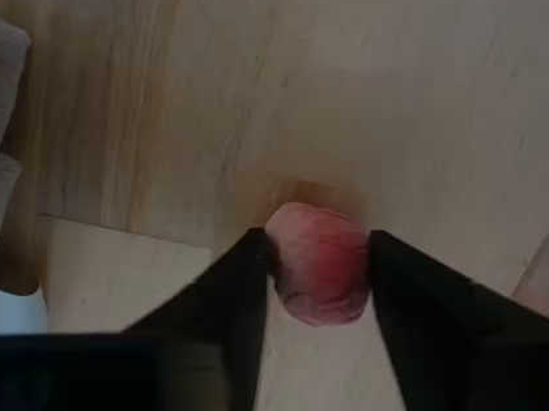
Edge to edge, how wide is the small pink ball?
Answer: Around 2.1 cm, I'd say.
